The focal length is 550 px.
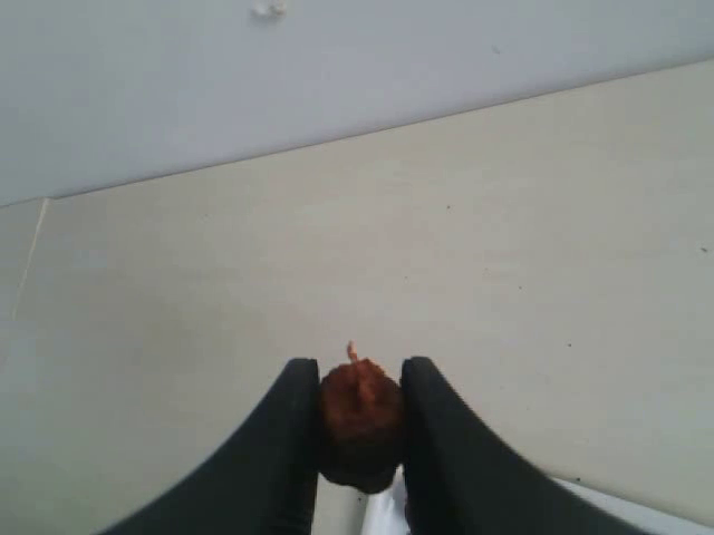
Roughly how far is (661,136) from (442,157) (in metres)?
0.120

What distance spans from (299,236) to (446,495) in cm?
33.6

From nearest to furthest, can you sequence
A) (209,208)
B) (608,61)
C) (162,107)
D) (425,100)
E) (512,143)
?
(608,61)
(512,143)
(425,100)
(162,107)
(209,208)

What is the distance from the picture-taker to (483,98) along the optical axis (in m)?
0.332

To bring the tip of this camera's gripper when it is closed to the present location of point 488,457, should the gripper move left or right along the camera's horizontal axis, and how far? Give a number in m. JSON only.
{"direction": "right", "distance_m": 0.017}

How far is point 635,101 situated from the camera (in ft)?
0.921

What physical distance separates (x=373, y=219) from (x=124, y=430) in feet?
0.919

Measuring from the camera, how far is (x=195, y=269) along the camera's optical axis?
0.465 meters

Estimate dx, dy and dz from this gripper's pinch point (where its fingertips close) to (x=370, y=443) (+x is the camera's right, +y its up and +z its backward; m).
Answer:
(0.001, -0.003, 0.019)

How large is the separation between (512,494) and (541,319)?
0.222 metres

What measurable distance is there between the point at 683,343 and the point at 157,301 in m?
0.398

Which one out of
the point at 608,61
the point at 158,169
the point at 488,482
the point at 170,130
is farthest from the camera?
the point at 158,169

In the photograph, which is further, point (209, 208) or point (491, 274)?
point (209, 208)

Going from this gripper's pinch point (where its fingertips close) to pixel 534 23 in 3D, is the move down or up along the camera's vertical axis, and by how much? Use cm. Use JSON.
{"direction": "up", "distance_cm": 13.9}

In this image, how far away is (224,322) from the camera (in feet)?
1.388

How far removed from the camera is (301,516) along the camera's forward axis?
0.092 m

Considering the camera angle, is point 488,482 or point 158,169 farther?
point 158,169

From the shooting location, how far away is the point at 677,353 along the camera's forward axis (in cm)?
23.9

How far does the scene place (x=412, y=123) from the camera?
14.62 inches

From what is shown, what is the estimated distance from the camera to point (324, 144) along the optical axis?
0.414m

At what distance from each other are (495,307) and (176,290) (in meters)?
0.289

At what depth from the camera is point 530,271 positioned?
0.289m

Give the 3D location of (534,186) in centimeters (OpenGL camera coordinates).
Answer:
(9.8, 3.2, -30.1)

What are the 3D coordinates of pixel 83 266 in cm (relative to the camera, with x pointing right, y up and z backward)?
(-28.5, -2.2, -58.0)

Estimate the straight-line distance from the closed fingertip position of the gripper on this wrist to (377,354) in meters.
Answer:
0.214

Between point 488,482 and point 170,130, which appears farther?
point 170,130

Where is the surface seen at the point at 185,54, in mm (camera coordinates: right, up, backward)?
(-101, 114, -330)
